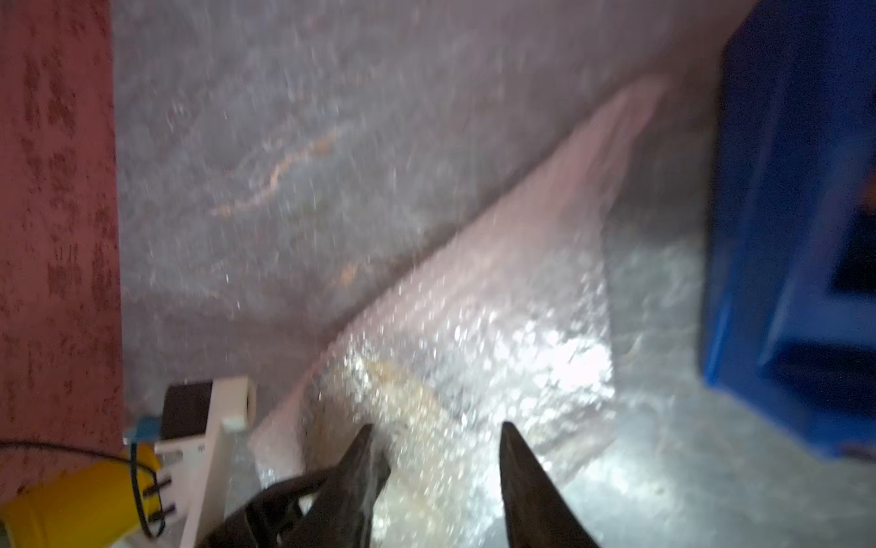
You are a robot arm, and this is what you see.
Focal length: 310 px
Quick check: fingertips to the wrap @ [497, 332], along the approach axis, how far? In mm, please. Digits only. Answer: 97
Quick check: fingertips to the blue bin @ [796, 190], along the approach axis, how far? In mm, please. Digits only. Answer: 32
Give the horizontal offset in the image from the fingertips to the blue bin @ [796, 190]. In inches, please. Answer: right 4
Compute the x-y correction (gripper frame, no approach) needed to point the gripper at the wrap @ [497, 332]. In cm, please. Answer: right 4 and down 3
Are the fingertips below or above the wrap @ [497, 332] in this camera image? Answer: below
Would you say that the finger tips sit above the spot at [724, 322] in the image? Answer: no
